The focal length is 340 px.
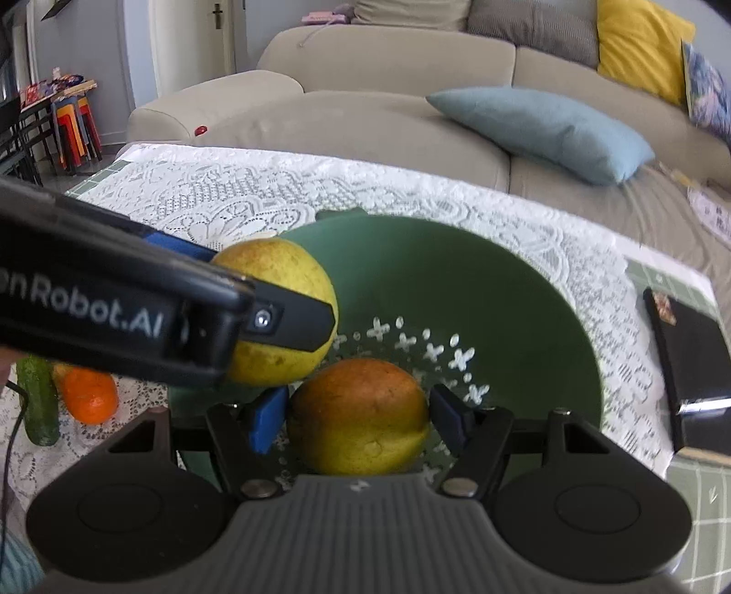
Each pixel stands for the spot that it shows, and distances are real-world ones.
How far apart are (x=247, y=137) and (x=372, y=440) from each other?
0.691m

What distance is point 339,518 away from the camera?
4.8 cm

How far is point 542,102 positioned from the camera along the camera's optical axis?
0.519 metres

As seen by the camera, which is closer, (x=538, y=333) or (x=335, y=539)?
(x=335, y=539)

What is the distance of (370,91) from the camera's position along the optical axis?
1.029 meters

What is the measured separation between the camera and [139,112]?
2.345 feet

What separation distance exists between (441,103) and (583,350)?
26.60 inches

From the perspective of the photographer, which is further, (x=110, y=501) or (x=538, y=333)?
(x=538, y=333)

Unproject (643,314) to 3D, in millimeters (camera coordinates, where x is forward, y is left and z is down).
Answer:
(275, -303, 7)

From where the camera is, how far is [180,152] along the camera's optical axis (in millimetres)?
571

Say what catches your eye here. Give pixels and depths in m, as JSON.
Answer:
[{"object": "green bowl", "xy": [480, 293], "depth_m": 0.204}]

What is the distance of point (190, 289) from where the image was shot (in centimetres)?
6.6

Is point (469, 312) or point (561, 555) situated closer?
point (561, 555)

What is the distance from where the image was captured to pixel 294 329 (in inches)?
4.23

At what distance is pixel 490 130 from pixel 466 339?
1.828 feet

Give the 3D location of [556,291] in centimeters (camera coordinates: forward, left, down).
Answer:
(16.8, -10.8, -0.9)

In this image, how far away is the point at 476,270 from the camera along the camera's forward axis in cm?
20.2

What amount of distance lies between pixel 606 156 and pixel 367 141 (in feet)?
1.410
